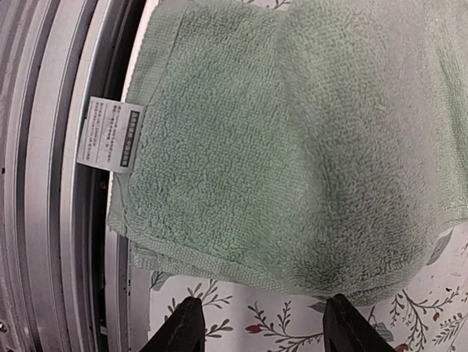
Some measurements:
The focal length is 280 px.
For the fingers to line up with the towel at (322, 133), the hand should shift 0.7 in to the right.
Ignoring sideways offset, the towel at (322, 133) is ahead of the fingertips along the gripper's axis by 0.7 in.
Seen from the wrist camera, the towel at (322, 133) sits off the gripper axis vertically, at 2.4 in up.
